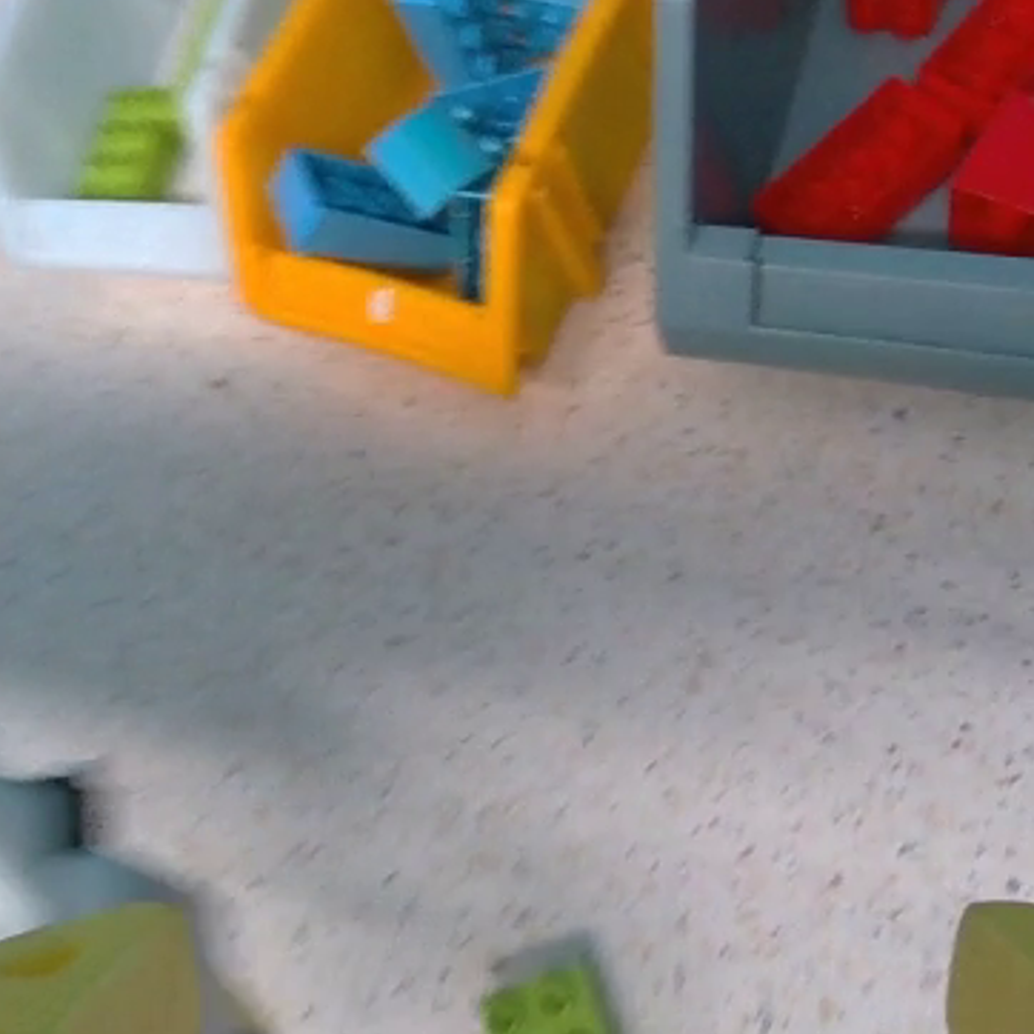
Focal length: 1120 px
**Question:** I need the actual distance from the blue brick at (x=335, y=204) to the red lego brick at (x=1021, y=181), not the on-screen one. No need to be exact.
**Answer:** 22 cm.

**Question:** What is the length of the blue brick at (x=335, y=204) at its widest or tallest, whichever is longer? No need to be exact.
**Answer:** 6 cm.

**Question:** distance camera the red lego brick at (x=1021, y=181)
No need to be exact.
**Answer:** 33 cm.

